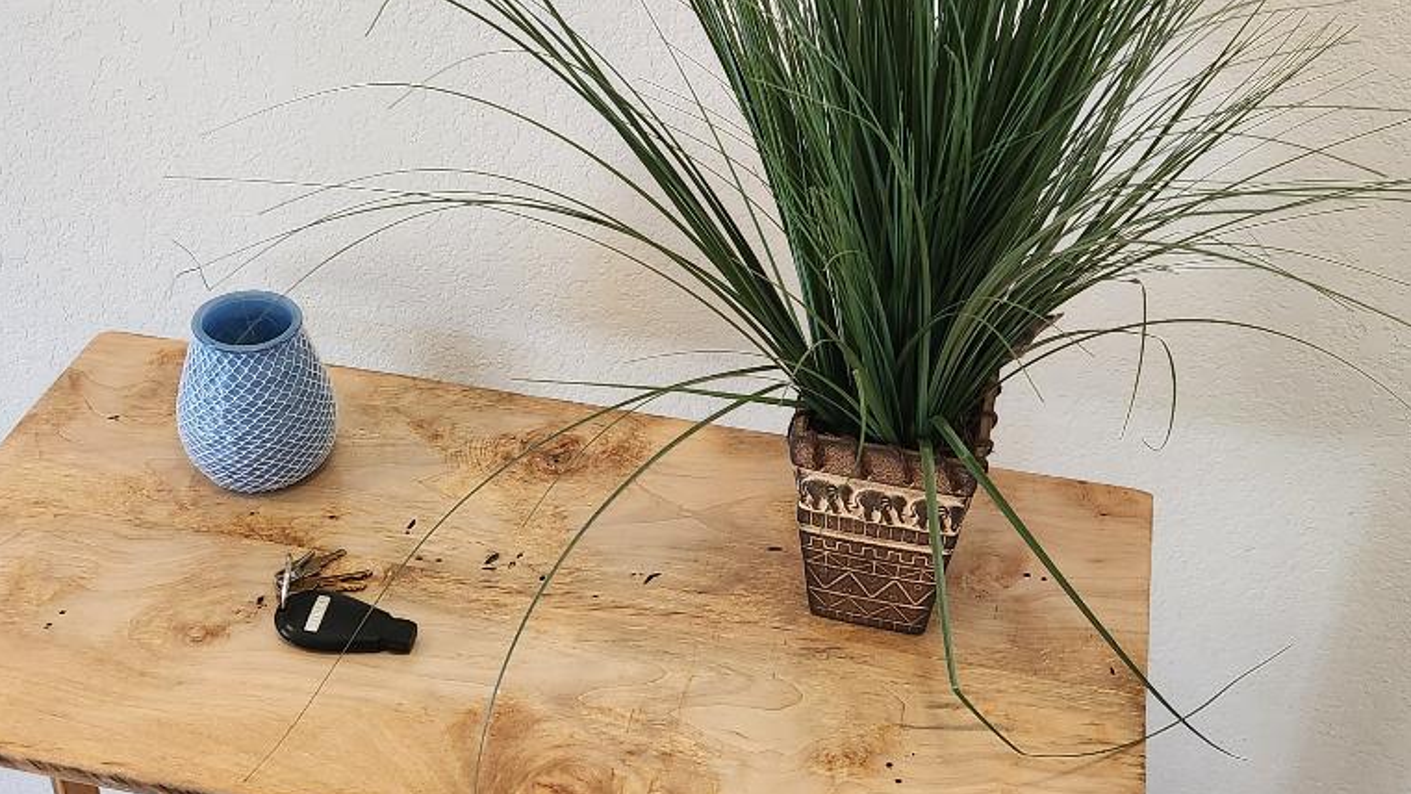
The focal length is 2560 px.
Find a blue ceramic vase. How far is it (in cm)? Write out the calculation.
Pixel: (254, 394)
Opposite edges: (241, 294), (264, 490)
Apparent span = √((264 - 241)² + (490 - 294)²) = 197 px
Physical span ≈ 11.6 cm
Distance = focal length · physical span / apparent span = 2560 · 11.6 / 197 = 150.7 cm
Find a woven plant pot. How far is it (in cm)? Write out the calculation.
Pixel: (877, 524)
Opposite edges: (848, 620), (987, 390)
Apparent span = √((987 - 848)² + (620 - 390)²) = 269 px
Physical span ≈ 14.5 cm
Distance = focal length · physical span / apparent span = 2560 · 14.5 / 269 = 138.0 cm
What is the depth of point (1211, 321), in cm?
155.3
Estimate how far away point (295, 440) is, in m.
1.510
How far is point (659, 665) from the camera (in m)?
1.415
